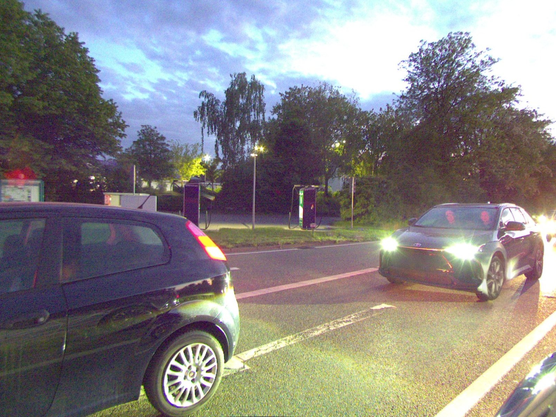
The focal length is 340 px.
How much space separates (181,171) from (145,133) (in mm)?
24542

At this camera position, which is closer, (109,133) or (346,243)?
(346,243)

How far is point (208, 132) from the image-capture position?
3449 cm

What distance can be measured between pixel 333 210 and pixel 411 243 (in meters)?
34.6

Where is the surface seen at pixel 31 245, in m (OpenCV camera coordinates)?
(-1.46, 0.21, 1.98)

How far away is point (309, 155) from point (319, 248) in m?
26.1

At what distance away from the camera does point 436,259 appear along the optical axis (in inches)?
224

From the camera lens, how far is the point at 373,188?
2460 centimetres

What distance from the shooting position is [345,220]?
2448 cm

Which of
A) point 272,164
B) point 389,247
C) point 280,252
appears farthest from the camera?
point 272,164

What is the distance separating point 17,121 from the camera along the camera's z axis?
820 inches

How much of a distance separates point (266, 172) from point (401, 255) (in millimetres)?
30826

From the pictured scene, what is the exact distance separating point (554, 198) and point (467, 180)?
44.7m

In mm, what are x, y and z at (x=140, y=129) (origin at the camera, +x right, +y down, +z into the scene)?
(-18231, -10146, 44887)

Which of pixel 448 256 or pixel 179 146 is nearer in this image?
pixel 448 256

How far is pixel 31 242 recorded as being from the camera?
197cm

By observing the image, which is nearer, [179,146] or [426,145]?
[426,145]

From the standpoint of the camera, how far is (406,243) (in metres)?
6.07

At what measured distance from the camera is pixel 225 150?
3410cm

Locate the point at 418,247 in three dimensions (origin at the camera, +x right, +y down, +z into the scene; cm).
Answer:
(235, 63, 593)

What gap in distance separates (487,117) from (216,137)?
1071 inches

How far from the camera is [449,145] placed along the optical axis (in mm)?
32812

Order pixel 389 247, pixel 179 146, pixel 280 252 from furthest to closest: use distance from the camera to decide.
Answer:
pixel 179 146 > pixel 280 252 > pixel 389 247
